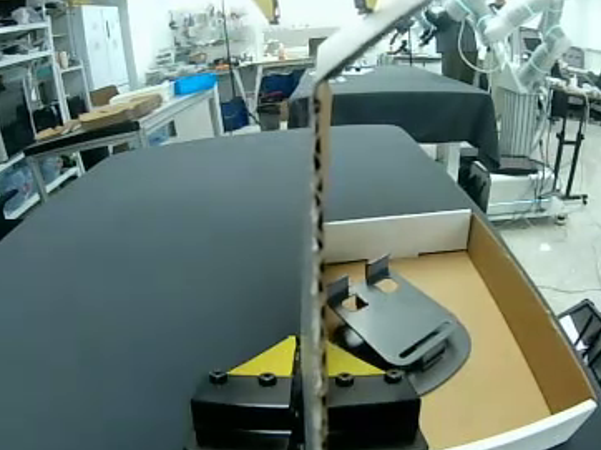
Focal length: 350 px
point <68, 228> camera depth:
431 millimetres.
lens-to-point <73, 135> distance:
1278 millimetres.
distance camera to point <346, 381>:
81 millimetres.
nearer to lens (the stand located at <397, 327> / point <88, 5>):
The stand located at <397, 327>.
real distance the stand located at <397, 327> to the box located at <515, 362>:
88 millimetres.
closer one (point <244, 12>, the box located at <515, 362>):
The box located at <515, 362>.
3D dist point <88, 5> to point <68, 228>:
3893 millimetres.
